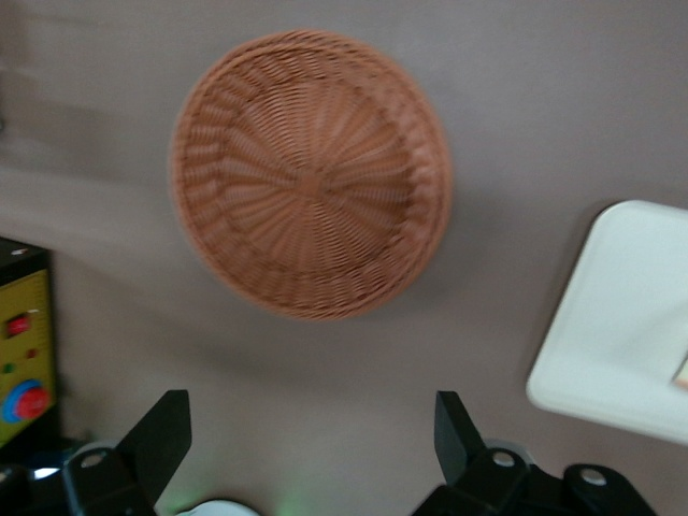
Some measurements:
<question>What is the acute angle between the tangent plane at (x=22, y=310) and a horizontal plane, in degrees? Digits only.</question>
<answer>90</answer>
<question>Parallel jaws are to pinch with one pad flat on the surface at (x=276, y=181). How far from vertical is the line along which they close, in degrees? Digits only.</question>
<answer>1</answer>
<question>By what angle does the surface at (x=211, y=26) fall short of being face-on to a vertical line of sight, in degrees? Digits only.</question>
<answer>0</answer>
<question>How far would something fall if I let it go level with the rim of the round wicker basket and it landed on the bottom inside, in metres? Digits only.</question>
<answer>0.048</answer>
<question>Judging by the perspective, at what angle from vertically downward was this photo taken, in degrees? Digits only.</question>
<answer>21</answer>
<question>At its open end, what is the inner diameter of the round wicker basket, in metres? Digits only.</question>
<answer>0.274</answer>
